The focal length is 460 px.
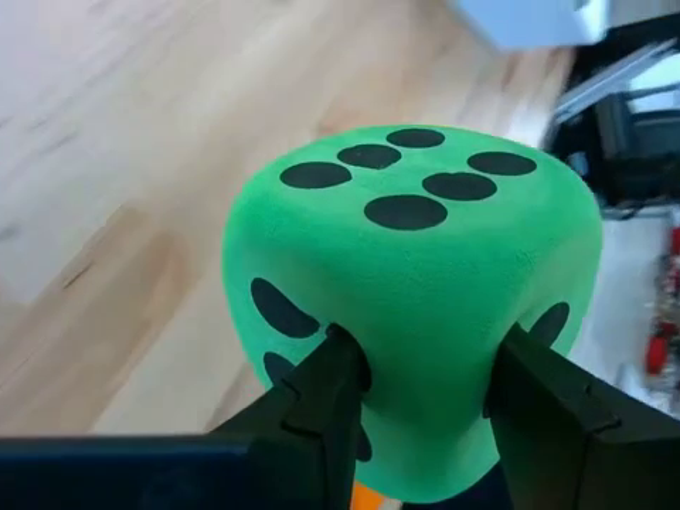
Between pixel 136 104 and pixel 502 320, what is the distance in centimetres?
15.8

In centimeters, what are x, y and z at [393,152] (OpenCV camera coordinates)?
(1.5, -2.8, 12.6)

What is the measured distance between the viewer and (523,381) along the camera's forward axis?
0.250ft

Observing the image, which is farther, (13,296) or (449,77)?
(449,77)

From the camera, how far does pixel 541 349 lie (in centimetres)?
8.5

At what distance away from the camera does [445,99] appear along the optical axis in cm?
33.7

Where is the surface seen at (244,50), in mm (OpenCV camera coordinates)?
(-42, -92, 210)

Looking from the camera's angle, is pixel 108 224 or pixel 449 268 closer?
pixel 449 268

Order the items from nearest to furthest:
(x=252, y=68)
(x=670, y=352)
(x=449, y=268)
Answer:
(x=449, y=268), (x=252, y=68), (x=670, y=352)

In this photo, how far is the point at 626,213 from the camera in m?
0.707

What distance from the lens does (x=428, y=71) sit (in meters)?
0.319

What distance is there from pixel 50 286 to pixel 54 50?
0.078 metres

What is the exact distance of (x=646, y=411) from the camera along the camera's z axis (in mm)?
60

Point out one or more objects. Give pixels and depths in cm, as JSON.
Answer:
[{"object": "green die", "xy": [412, 296], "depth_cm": 8.3}]

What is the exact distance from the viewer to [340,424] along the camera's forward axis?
0.239 feet

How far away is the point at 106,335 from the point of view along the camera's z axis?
17.5 cm

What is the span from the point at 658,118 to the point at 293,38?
2635 millimetres
